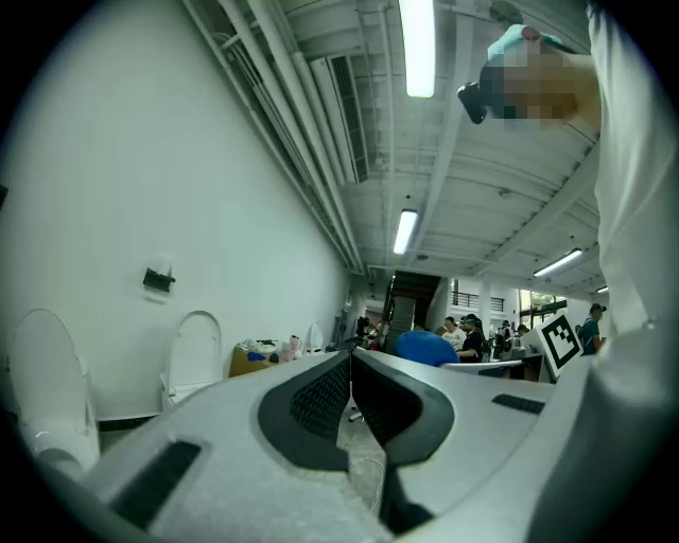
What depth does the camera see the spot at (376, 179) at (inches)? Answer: 72.6
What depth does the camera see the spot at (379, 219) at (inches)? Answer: 100.7
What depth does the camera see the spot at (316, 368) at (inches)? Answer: 3.2
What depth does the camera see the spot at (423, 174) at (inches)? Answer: 62.4
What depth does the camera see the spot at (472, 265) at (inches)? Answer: 125.2
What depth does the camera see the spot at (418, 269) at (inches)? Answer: 144.6
